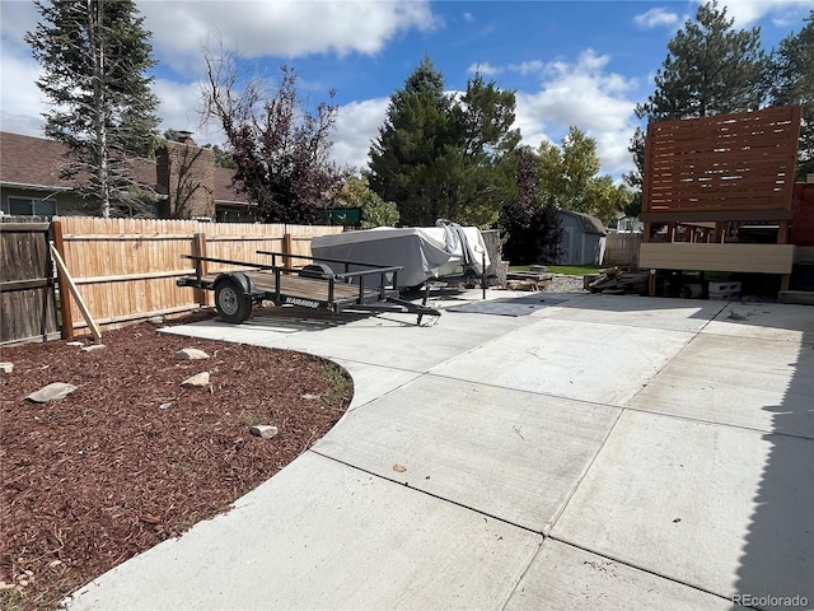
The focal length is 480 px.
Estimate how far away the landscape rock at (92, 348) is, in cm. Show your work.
Endpoints: (81, 350), (105, 346)
Real size ~ 33.3 cm
Size in pixels = sqrt((105 - 81)**2 + (350 - 346)**2) = 24 px
Distance = focal length * real size / size in pixels = 480 * 33.3 / 24 = 666.0 cm
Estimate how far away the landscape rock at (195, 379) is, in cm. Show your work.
Endpoints: (181, 383), (209, 381)
Real size ~ 28.4 cm
Size in pixels = sqrt((209 - 181)**2 + (383 - 381)**2) = 28 px
Distance = focal length * real size / size in pixels = 480 * 28.4 / 28 = 486.9 cm
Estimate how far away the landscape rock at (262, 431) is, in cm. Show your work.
Endpoints: (250, 430), (277, 432)
Real size ~ 21.9 cm
Size in pixels = sqrt((277 - 250)**2 + (432 - 430)**2) = 27 px
Distance = focal length * real size / size in pixels = 480 * 21.9 / 27 = 389.3 cm
